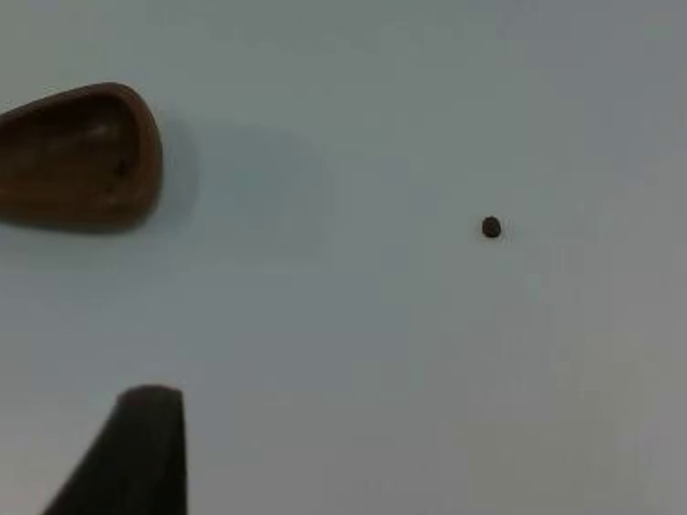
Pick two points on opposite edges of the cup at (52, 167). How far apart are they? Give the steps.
True size ≈ 6.1 cm
Endpoints: (52, 95), (52, 229)
Apparent size = 229 - 95 = 134 px
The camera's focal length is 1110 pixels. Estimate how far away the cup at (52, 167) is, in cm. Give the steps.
Depth = focal length * true size / apparent size = 1110 * 6.1 / 134 = 50.5 cm
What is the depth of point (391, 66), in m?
0.55
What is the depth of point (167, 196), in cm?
49.5
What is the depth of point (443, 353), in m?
0.44
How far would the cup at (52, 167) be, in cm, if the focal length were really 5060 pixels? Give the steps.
Depth = focal length * true size / apparent size = 5060 * 6.1 / 134 = 230.3 cm
